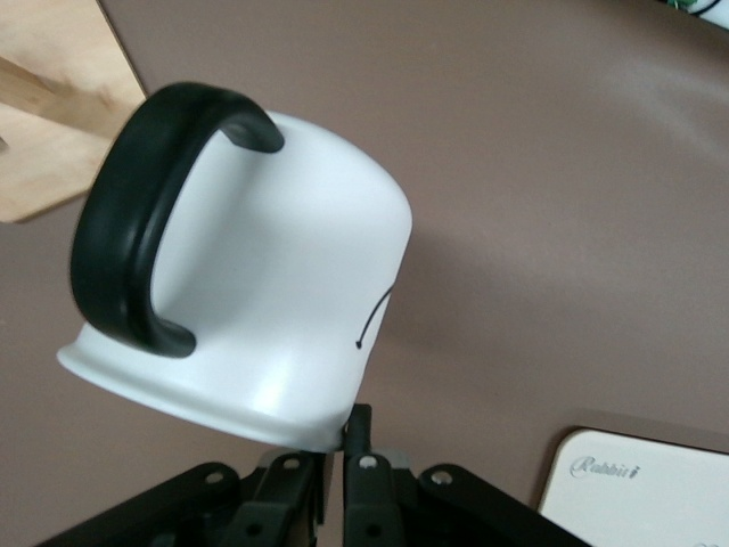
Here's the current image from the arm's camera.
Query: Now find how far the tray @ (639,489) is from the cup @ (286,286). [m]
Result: Around 0.580 metres.
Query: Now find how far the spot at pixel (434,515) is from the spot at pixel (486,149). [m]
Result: Around 0.389 metres.
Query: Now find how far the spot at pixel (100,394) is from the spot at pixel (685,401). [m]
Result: Around 0.634 metres.
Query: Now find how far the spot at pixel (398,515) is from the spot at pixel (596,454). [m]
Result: Around 0.507 metres.
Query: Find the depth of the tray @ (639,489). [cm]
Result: Around 51.8 centimetres.
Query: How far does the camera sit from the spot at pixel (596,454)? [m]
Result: Around 0.502 metres.
